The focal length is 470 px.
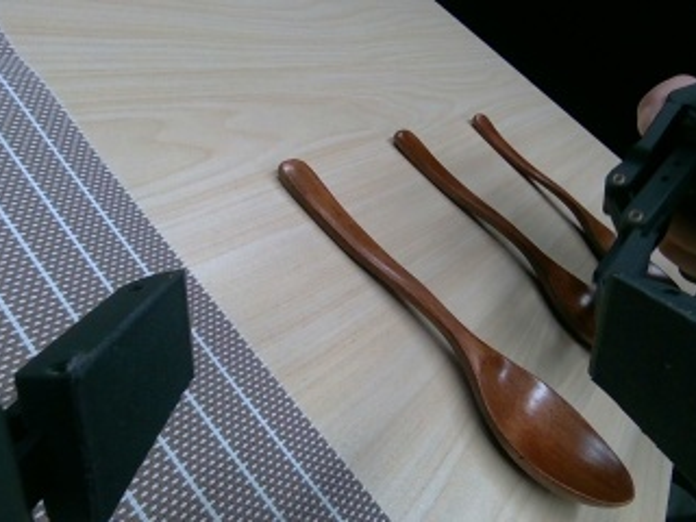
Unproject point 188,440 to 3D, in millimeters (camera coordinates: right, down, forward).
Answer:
(-42, 47, 125)

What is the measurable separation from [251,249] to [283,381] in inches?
2.13

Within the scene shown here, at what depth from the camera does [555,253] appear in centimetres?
29.2

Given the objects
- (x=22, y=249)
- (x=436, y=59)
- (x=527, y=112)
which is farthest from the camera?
(x=527, y=112)

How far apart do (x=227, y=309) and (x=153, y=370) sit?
80 mm

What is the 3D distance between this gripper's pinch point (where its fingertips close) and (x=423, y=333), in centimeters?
8.4

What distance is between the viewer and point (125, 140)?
0.603 ft

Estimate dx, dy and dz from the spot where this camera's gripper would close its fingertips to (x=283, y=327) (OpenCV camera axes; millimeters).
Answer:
(-32, 15, 49)

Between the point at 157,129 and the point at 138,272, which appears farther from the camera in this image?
the point at 157,129

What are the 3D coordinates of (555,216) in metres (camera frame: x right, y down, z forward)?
(0.145, -0.031, 0.328)

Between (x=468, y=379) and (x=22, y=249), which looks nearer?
(x=22, y=249)

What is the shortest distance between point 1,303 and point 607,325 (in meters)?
0.146

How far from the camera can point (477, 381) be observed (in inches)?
6.84

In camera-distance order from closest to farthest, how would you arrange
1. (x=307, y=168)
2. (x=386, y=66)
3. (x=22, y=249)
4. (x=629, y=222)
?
(x=22, y=249) → (x=629, y=222) → (x=307, y=168) → (x=386, y=66)

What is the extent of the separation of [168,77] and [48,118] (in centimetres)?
6.6

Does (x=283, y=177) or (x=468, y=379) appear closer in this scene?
(x=468, y=379)

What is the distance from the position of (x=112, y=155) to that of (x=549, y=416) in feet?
0.619

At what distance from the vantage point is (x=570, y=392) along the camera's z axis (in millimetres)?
212

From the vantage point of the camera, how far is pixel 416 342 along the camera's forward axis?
187 millimetres

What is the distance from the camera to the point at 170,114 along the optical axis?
206mm

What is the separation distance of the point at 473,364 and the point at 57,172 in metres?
0.161

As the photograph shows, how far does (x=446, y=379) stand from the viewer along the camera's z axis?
7.16 inches

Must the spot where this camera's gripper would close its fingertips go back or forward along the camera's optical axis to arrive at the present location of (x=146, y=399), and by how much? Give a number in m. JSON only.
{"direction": "back", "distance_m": 0.038}

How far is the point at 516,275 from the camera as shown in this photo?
25.4 centimetres

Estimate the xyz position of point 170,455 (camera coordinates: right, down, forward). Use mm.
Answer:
(-45, 50, 120)

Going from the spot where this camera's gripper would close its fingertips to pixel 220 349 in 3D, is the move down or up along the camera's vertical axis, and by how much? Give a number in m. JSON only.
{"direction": "down", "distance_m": 0.020}

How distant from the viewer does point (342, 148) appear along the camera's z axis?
0.254 m
